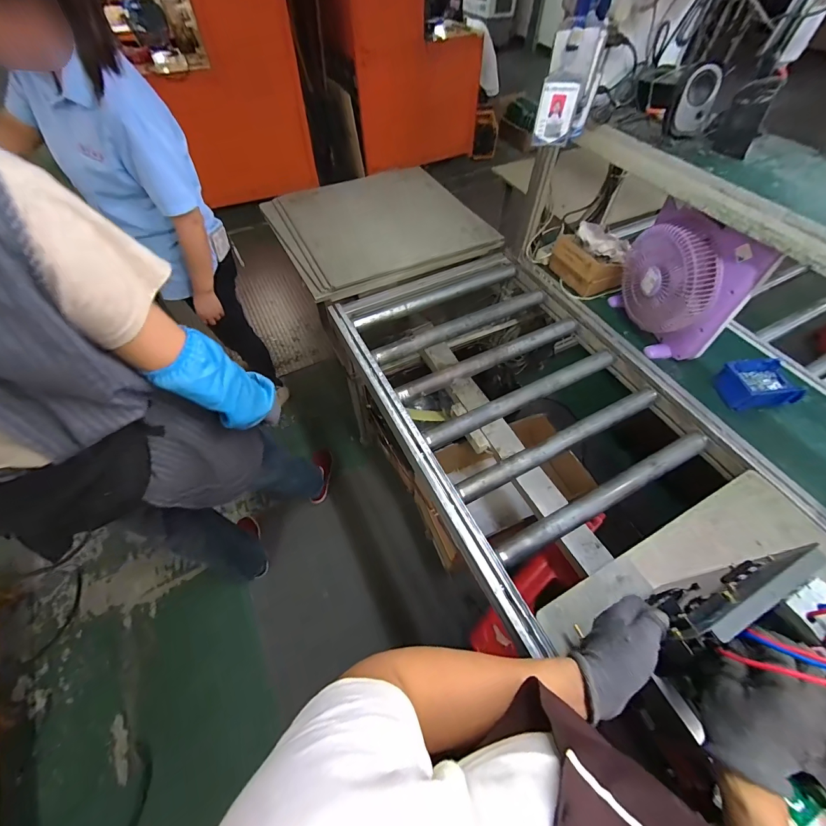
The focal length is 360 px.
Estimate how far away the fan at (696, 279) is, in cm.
90.1
